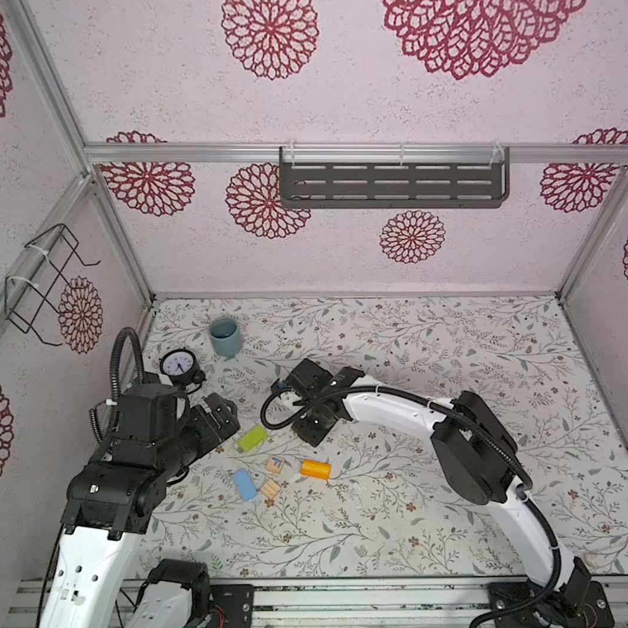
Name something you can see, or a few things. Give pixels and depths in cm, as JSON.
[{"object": "orange cylinder block", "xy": [321, 471], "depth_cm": 90.4}, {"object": "teal ceramic cup", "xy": [227, 337], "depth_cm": 105.6}, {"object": "natural grooved wood cube", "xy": [270, 488], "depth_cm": 87.9}]
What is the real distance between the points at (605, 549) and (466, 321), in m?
0.59
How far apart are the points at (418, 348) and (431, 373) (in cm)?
8.2
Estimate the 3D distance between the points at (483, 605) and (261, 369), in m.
0.66
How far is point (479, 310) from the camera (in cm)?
121.4
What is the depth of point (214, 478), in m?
0.91
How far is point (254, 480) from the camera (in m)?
0.90
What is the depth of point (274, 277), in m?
1.24
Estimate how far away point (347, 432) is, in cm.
97.2
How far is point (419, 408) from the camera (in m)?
0.62
